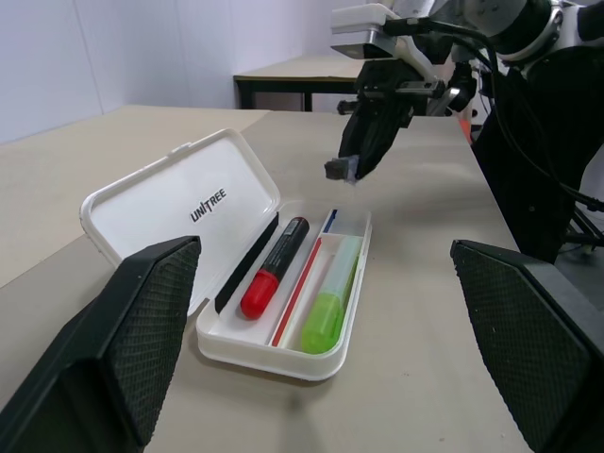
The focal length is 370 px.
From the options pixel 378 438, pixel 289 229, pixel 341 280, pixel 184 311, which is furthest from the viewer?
pixel 289 229

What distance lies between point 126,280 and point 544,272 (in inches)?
3.17

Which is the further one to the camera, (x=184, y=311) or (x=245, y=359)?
(x=245, y=359)

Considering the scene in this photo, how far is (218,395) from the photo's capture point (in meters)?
0.194

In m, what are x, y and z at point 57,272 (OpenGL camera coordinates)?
(-0.196, -0.037, -0.298)

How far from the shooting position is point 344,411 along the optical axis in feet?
0.608

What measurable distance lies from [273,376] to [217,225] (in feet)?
0.380

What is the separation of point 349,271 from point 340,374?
0.269 feet

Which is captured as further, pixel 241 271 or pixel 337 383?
pixel 241 271

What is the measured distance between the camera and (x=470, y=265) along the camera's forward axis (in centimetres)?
9.4

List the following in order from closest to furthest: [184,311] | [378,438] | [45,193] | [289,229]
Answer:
[184,311], [378,438], [289,229], [45,193]

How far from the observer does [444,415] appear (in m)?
0.181

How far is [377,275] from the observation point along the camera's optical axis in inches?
11.40

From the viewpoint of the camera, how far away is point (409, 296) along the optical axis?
26.4 cm

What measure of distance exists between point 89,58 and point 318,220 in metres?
0.774

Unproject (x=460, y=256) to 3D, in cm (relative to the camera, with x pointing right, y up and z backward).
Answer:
(4.4, -0.8, -10.1)

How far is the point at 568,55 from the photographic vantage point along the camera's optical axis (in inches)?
14.44

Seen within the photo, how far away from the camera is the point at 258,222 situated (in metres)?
0.315

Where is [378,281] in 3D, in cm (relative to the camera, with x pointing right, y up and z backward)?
(6.0, -4.1, -28.1)

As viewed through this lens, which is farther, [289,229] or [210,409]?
[289,229]

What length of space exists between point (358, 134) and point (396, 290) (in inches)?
5.54

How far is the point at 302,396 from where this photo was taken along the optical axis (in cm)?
19.3

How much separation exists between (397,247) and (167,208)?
0.191 m
